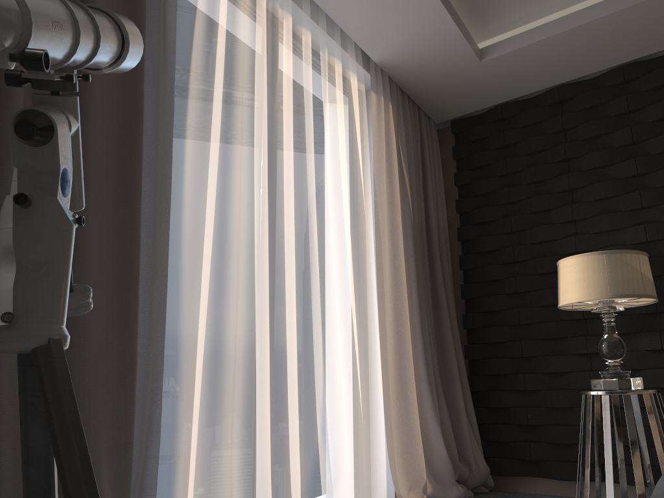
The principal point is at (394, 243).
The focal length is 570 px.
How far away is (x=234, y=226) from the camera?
207cm

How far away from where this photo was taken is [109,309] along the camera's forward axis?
1.43m

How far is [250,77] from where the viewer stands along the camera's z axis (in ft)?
7.58

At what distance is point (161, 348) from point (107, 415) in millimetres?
312

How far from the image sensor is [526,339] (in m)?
3.54

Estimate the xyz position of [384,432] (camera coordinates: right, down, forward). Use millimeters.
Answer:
(-56, 983, 2970)

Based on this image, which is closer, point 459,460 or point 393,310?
point 393,310

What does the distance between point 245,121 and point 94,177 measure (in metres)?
0.88

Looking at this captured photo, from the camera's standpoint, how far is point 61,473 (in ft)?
2.16

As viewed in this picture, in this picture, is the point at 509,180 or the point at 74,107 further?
the point at 509,180

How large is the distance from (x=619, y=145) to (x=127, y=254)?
2846 millimetres

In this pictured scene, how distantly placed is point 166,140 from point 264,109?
22.8 inches

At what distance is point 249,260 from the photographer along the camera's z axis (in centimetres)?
215

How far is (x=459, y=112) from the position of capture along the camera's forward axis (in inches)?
158

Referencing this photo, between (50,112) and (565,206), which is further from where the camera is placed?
(565,206)

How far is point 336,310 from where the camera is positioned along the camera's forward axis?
2630 mm

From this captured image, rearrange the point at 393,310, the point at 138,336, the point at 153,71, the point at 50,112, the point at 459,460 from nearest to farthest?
the point at 50,112 < the point at 138,336 < the point at 153,71 < the point at 393,310 < the point at 459,460

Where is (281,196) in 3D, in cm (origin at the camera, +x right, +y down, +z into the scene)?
(-47, -19, 235)

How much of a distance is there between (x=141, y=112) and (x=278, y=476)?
138 centimetres

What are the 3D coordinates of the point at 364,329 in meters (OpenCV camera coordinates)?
(-0.16, 0.44, 2.91)

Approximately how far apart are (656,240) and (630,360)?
0.68 m

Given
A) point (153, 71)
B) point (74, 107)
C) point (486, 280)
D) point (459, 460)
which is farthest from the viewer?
point (486, 280)

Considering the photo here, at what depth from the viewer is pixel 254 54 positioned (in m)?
2.33
